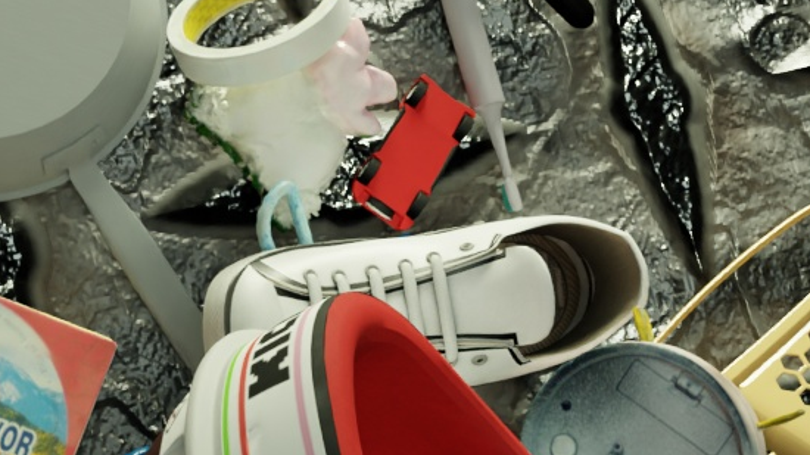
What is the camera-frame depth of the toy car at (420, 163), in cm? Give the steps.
Opposite edges: (450, 96), (374, 214)
True size across the view: about 7.6 cm
Size in pixels = sqrt((450 - 374)^2 + (214 - 96)^2) = 140 px
Focal length: about 1350 px
Depth = focal length * true size / size in pixels = 1350 * 7.6 / 140 = 73.3 cm
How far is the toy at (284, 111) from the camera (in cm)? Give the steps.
Opposite edges: (233, 155), (363, 25)
True size across the view: about 9.6 cm
Size in pixels = sqrt((363 - 233)^2 + (155 - 25)^2) = 184 px
Depth = focal length * true size / size in pixels = 1350 * 9.6 / 184 = 70.4 cm
